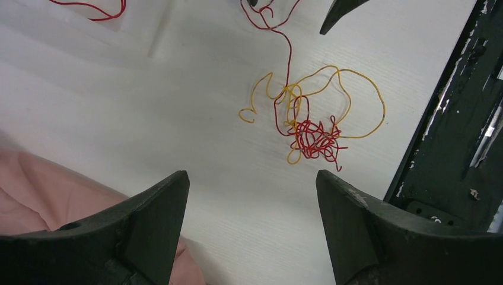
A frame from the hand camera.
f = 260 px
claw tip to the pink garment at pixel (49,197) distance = 23.9cm.
